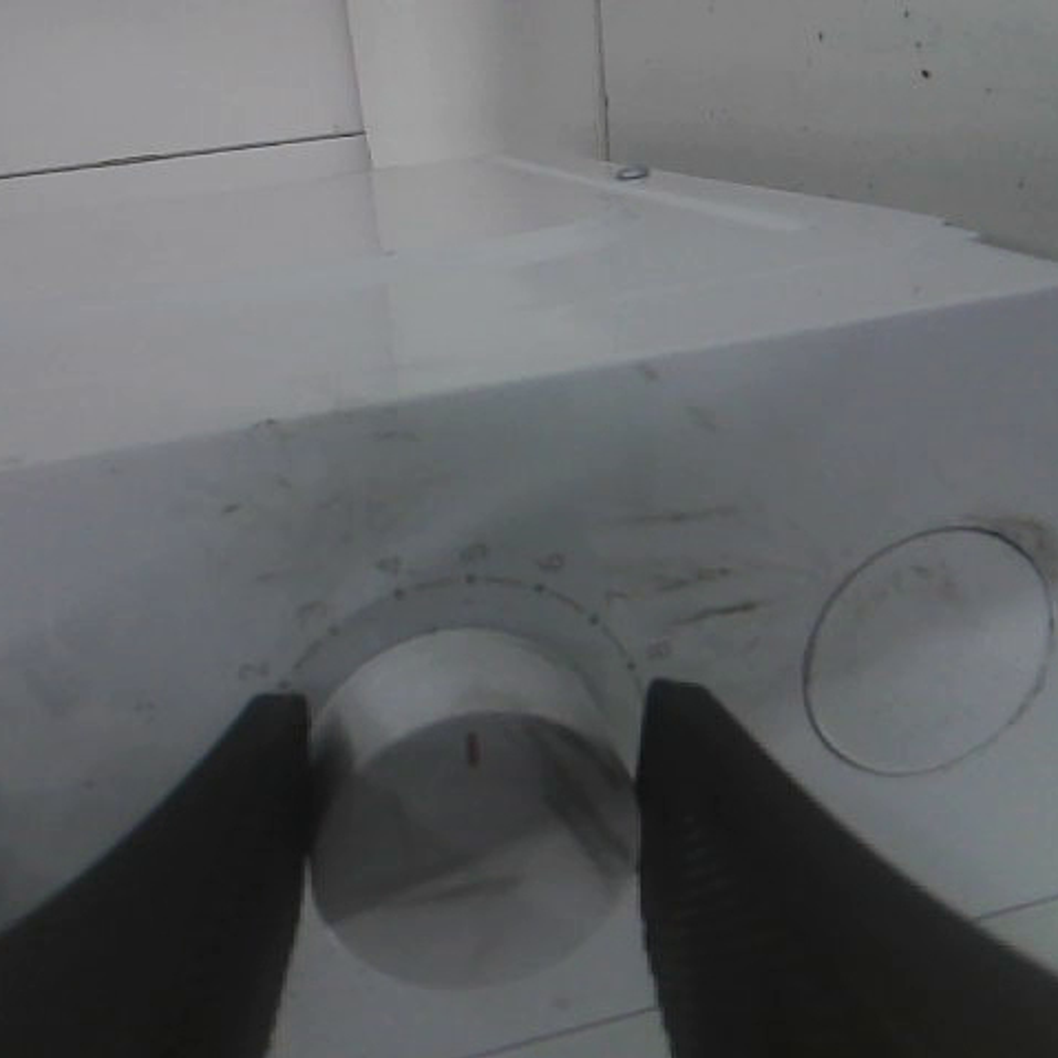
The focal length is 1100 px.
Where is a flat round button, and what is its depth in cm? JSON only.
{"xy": [926, 652], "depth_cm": 14.4}
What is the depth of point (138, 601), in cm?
12.0
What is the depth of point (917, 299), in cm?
13.3
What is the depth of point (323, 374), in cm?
13.1
